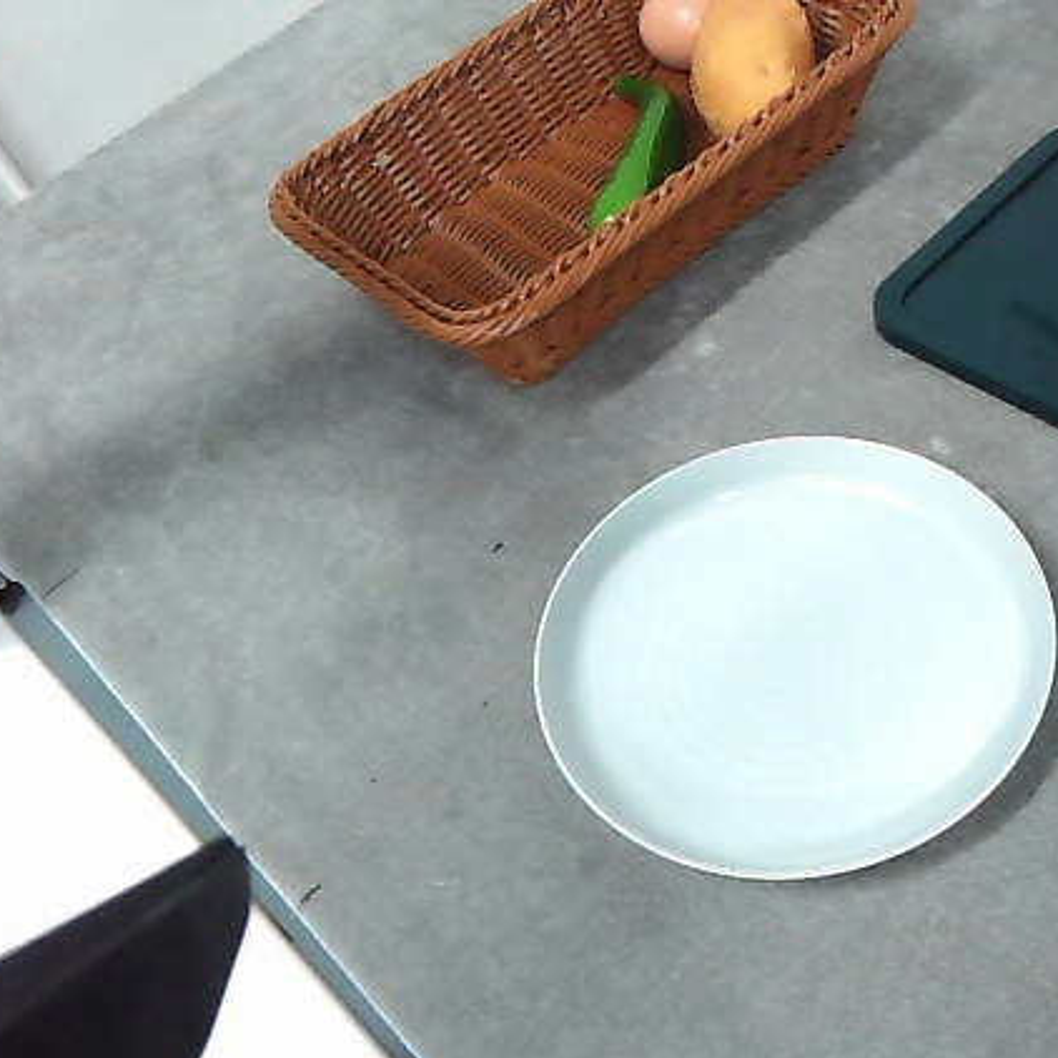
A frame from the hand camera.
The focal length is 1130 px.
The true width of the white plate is 18.3 centimeters.
